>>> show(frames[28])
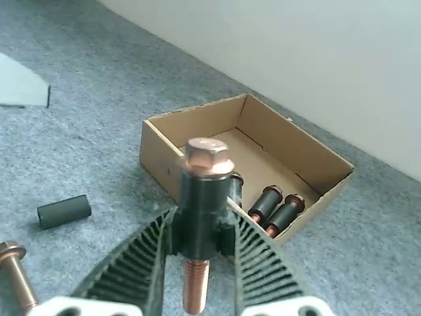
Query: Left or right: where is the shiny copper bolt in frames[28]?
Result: Left.
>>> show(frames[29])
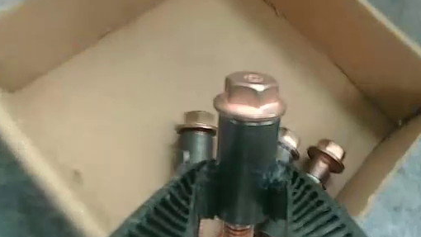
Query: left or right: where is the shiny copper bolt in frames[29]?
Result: Right.
